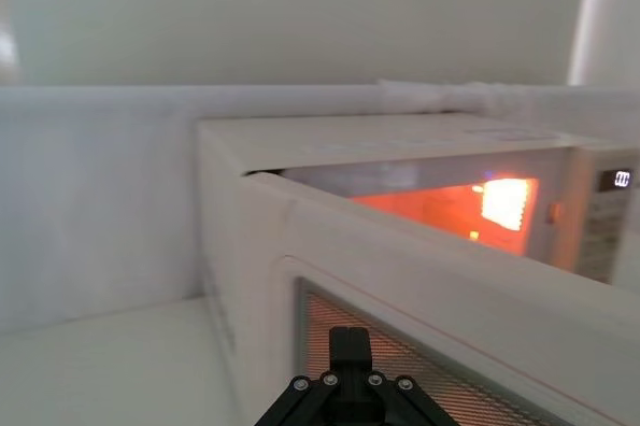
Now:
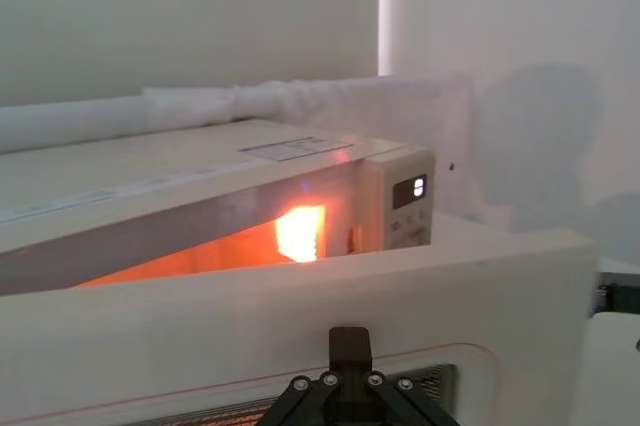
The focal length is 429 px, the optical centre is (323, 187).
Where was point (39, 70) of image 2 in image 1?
[303, 61]
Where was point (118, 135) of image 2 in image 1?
[360, 113]
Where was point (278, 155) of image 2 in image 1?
[498, 137]
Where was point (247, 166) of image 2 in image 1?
[479, 140]
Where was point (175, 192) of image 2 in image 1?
[436, 148]
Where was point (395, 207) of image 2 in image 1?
[599, 190]
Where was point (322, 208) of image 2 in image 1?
[533, 181]
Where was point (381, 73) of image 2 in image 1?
[573, 84]
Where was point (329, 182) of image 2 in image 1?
[544, 161]
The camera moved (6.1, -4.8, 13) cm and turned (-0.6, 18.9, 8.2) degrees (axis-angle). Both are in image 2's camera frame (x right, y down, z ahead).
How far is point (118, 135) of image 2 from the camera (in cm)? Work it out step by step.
In image 1: (360, 113)
Lens distortion: small
Without the rotation = (360, 113) rotated by (0.6, -18.9, -8.2) degrees = (205, 112)
Parallax in x = 205 - 118 = 87 px
Pixels from centre = 205 - 323 = -118 px
Depth = (focal length * move right - pixels from centre * move ahead) / parallax = (429 * 6.1 - (-118) * 13) / 87 = (2616.9 - (-1534)) / 87 = 4150.9 / 87 = 47.7 cm
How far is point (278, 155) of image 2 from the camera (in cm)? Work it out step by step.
In image 1: (498, 137)
Lens distortion: small
Without the rotation = (498, 137) rotated by (0.6, -18.9, -8.2) degrees = (340, 123)
Parallax in x = 340 - 278 = 62 px
Pixels from centre = 340 - 323 = 17 px
Depth = (focal length * move right - pixels from centre * move ahead) / parallax = (429 * 6.1 - 17 * 13) / 62 = (2616.9 - 221) / 62 = 2395.9 / 62 = 38.6 cm
